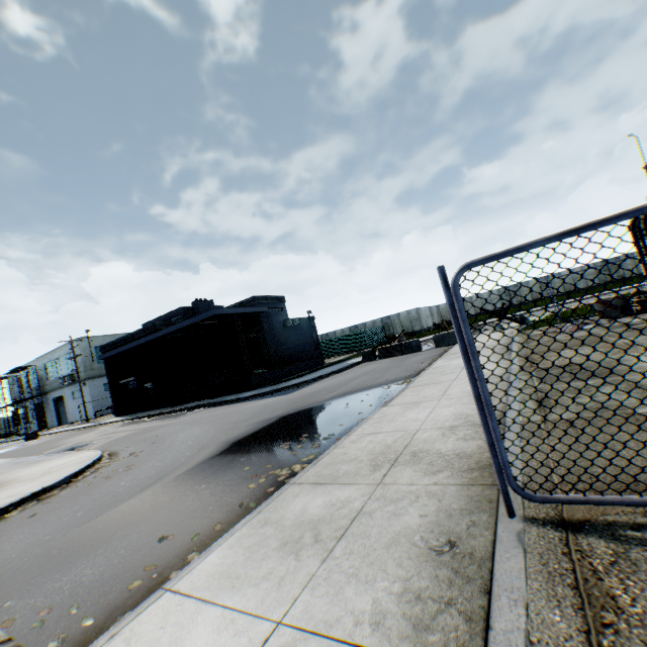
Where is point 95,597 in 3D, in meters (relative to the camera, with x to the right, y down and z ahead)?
(-2.43, 2.92, 3.44)

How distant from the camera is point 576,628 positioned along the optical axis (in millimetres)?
1731

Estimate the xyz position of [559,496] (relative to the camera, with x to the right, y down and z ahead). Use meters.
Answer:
(1.86, 1.36, 2.54)

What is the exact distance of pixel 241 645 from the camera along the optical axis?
2.15 m

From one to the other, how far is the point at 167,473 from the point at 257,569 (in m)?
5.73

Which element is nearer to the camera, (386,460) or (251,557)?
(251,557)

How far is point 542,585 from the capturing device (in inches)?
79.9

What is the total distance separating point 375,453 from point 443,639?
3101mm

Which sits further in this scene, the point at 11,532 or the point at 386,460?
the point at 11,532

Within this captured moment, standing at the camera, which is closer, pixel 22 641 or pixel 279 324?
pixel 22 641

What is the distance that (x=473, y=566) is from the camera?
2312 millimetres

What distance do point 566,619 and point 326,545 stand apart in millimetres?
1836

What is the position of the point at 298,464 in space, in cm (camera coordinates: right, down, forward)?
(-45, 257, 589)

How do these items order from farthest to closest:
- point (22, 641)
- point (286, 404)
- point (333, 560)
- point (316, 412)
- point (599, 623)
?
point (286, 404) → point (316, 412) → point (22, 641) → point (333, 560) → point (599, 623)

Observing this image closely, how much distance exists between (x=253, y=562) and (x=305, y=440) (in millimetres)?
4362

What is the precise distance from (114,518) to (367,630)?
5.48 m

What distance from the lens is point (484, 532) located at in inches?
104

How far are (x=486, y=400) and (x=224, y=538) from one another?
3133 millimetres

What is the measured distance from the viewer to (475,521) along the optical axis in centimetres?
280

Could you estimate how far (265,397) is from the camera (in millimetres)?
17719

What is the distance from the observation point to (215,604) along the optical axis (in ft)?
8.54

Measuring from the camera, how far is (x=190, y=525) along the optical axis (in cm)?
458

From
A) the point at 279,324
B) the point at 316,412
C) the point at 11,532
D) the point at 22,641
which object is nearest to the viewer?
the point at 22,641
